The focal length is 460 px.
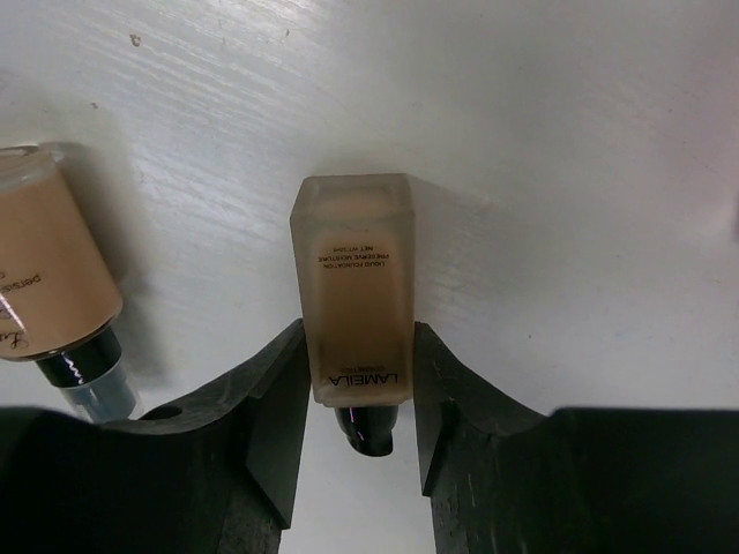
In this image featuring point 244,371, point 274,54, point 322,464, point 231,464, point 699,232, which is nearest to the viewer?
point 231,464

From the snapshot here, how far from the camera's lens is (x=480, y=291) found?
0.158m

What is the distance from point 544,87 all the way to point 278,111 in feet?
0.242

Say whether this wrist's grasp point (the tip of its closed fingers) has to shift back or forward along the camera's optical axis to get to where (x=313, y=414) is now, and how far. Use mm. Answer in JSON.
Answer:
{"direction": "forward", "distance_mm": 37}

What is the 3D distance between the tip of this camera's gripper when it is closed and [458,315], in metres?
0.037

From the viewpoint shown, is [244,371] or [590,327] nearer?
[244,371]

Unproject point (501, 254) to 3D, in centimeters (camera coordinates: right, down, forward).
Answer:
(4.0, -0.6, 15.1)

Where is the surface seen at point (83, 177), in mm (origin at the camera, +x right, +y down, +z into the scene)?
(-88, -29, 133)

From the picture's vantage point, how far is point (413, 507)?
219 millimetres

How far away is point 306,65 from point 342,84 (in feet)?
0.035

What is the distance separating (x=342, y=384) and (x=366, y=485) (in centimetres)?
10.3

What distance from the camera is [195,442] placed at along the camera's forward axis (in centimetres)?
5.4

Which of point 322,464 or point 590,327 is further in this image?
point 322,464

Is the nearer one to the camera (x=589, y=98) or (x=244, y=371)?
(x=244, y=371)

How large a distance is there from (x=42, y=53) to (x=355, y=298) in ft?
0.338

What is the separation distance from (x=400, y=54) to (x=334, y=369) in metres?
0.088

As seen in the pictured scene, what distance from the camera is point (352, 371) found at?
131 millimetres

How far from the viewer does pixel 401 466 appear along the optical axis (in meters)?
0.205

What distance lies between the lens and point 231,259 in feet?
0.486

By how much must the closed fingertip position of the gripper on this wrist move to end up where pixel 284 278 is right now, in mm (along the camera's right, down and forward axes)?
(-26, -17, 3)

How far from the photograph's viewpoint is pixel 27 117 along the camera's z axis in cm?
12.4

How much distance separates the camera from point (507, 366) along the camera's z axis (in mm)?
176

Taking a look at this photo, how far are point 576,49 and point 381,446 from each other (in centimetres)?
13.5

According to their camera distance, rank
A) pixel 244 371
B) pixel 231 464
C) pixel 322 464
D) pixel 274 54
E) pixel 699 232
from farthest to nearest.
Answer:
pixel 322 464 > pixel 699 232 > pixel 274 54 > pixel 244 371 > pixel 231 464

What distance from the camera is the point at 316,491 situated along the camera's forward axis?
0.212m

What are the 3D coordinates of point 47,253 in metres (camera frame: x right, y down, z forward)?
(-0.087, -0.005, 0.117)

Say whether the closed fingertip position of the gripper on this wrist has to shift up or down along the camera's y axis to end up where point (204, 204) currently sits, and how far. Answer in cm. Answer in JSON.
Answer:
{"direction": "up", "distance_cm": 4.0}
